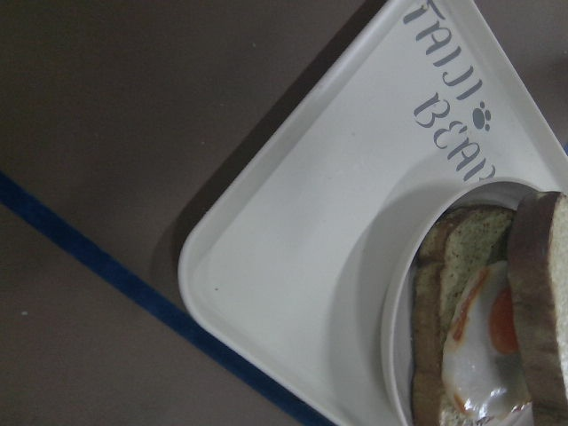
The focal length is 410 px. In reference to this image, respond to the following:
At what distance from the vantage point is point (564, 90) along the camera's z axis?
0.341 metres

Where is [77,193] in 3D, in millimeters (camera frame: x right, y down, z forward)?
(-89, -9, 178)

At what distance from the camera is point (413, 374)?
0.259 m

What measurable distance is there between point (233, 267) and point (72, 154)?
9.0 centimetres

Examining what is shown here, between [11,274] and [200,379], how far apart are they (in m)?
0.097

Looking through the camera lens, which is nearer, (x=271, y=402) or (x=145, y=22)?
(x=145, y=22)

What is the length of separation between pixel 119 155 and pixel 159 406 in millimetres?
119

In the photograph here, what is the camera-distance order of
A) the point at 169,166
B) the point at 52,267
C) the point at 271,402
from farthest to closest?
the point at 271,402, the point at 169,166, the point at 52,267

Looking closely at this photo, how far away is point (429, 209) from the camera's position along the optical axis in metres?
0.271

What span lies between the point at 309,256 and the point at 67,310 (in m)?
0.121

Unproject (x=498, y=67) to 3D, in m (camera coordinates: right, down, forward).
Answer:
(0.152, -0.105, 0.292)

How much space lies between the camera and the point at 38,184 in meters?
0.171

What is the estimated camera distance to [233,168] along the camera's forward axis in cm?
21.0

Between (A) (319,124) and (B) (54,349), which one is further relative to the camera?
(A) (319,124)

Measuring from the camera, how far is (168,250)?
19.6 centimetres

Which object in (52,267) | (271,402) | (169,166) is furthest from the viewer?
(271,402)

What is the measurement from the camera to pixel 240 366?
0.214 metres

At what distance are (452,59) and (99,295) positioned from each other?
0.258 meters

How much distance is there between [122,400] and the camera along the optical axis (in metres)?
0.188

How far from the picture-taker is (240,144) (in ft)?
0.695

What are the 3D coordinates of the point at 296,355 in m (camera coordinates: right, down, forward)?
(0.007, 0.077, 0.227)

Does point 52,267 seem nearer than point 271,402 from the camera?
Yes

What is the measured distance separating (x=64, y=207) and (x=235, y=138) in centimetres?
8.5
